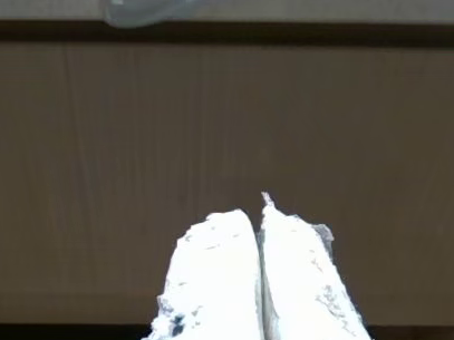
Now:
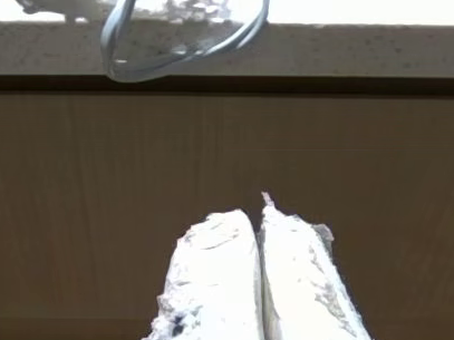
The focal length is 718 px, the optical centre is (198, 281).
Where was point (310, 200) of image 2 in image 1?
[316, 166]
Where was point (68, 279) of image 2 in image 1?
[64, 250]
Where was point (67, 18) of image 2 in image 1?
out of view
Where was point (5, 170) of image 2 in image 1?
out of view
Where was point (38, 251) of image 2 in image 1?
[32, 219]
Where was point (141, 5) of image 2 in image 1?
out of view
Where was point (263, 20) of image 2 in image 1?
out of view
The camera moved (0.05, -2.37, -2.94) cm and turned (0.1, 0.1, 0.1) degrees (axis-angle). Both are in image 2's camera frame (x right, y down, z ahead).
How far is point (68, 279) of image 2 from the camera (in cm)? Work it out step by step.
Match in image 1: (64, 250)
Lens distortion: small
Corrected for the turn = (64, 250) rotated by (-0.1, -0.1, -0.1) degrees = (63, 251)
Shift in y = 251 - 279 = -28 px
Pixels from centre = 251 - 281 = -30 px
Depth = (focal length * move down - pixels from centre * move ahead) / shift = (718 * (-2.37) - (-30) * (-2.94)) / (-28) = (-1701.66 - 88.2) / (-28) = -1789.86 / (-28) = 63.9 cm
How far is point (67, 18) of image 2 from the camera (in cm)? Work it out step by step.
Match in image 1: out of view, so can't triangulate
Depth by eye: about 41.4 cm
